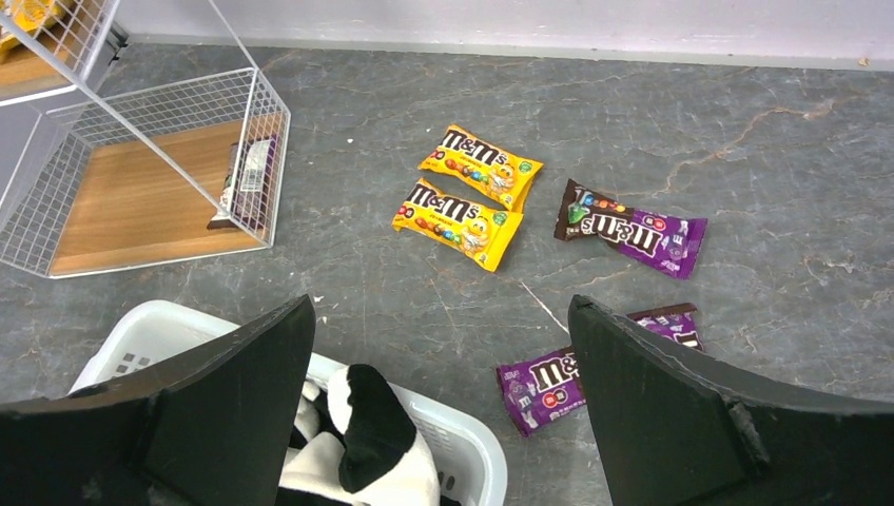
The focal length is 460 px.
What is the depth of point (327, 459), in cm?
33.7
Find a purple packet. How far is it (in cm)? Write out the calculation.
Location: (656, 237)
Edge pixels: (560, 210), (698, 250)
Span in the image = sqrt((698 - 560)^2 + (250 - 210)^2) = 144 px
Actual span ≈ 12.6 cm
Depth = focal length * actual span / span in the image = 460 * 12.6 / 144 = 40.2 cm
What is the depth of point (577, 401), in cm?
37.1
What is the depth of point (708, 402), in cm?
7.0
